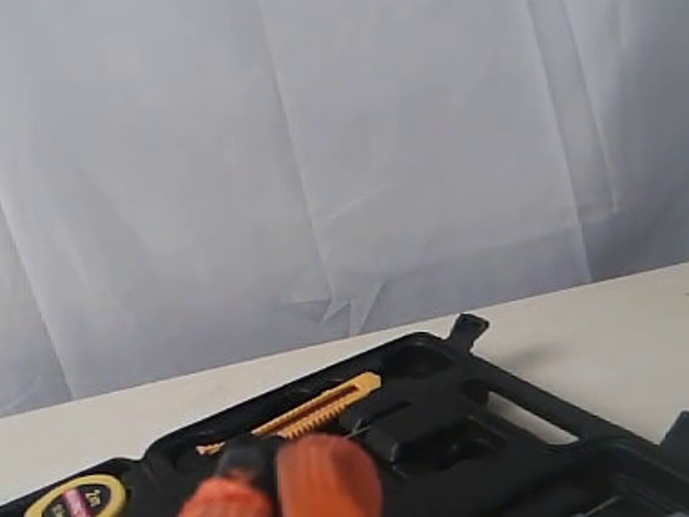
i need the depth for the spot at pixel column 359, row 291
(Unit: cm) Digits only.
75.8

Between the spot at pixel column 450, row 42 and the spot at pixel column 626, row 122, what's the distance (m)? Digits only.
0.160

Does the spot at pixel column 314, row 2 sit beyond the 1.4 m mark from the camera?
No

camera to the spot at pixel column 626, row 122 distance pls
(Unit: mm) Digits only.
737

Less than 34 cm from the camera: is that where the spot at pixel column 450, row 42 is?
No

